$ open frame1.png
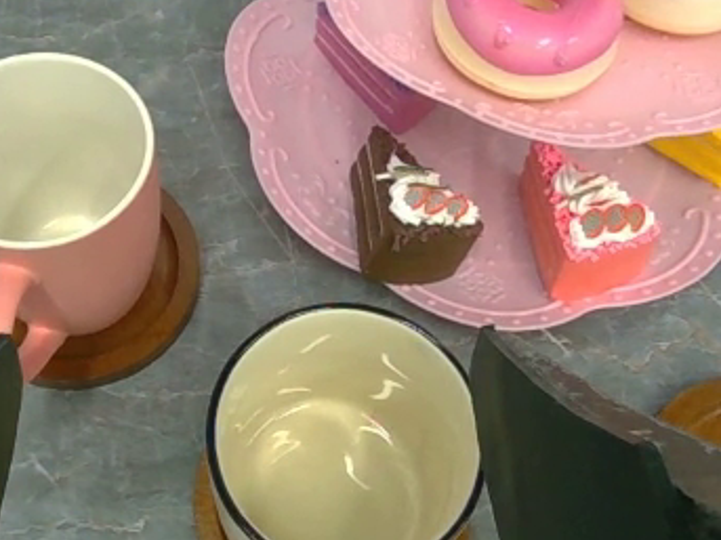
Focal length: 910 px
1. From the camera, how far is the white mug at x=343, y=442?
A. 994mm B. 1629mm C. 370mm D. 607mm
C
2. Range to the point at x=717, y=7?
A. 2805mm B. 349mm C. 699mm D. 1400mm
B
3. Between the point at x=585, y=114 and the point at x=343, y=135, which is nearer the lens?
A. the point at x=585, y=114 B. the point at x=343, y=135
A
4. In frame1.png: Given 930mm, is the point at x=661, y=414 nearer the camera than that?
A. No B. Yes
B
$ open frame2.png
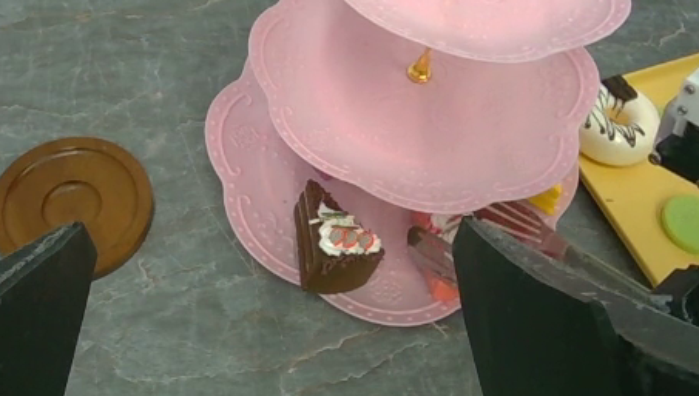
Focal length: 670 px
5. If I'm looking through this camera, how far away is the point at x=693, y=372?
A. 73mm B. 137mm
A
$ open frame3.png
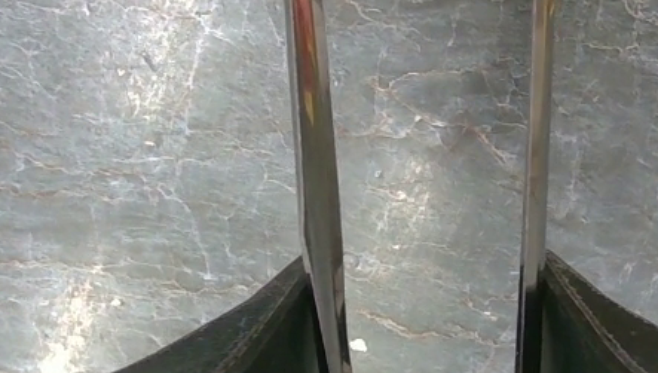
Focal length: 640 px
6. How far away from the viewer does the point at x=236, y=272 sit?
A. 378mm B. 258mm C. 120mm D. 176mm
B
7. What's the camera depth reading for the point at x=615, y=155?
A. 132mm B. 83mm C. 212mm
C
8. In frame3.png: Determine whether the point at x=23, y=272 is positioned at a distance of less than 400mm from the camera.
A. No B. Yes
B
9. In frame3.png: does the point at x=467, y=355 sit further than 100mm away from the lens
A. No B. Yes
B
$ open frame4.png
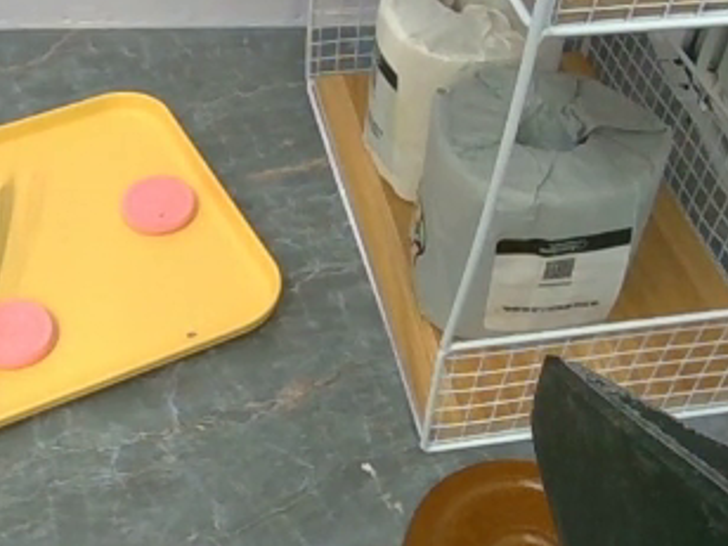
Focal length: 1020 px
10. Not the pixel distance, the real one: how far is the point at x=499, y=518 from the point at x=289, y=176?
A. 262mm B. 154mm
A
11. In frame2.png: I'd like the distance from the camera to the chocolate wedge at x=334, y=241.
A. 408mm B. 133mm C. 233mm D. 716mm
A
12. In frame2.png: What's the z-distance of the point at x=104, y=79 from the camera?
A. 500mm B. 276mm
A
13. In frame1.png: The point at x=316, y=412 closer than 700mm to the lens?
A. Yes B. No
A
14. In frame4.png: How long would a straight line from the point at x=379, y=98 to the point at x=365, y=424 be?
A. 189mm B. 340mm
A
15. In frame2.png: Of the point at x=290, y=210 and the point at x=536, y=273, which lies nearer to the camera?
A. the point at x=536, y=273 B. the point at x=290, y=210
A
